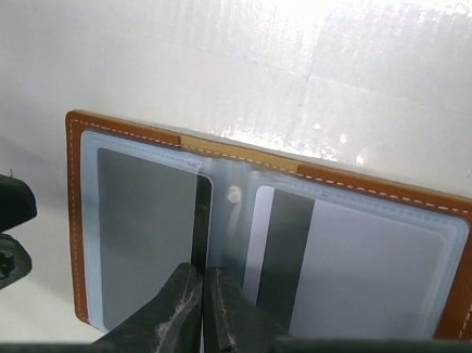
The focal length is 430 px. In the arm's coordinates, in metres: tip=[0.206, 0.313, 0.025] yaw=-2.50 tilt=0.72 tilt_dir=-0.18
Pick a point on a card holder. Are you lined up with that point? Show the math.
Card holder: at (344, 253)
Going straight down, the gripper lands at: (214, 267)
Error right in the image: about 0.045 m
Error up in the image: about 0.016 m
Image right, in the arm's axes = (cos(yaw), sin(yaw)) = (cos(-2.50), sin(-2.50)) = (-0.801, -0.598)
Image up, in the arm's axes = (-sin(yaw), cos(yaw)) = (0.598, -0.801)
Move = error right * image right + error up * image up = 0.045 * (-0.801, -0.598) + 0.016 * (0.598, -0.801) = (-0.026, -0.040) m
Target = tip + move = (0.206, 0.313) + (-0.026, -0.040) = (0.180, 0.273) m
Length of the move = sqrt((-0.026)^2 + (-0.040)^2) = 0.048 m
Lined up (within 0.02 m)? 0.048 >= 0.02, so no
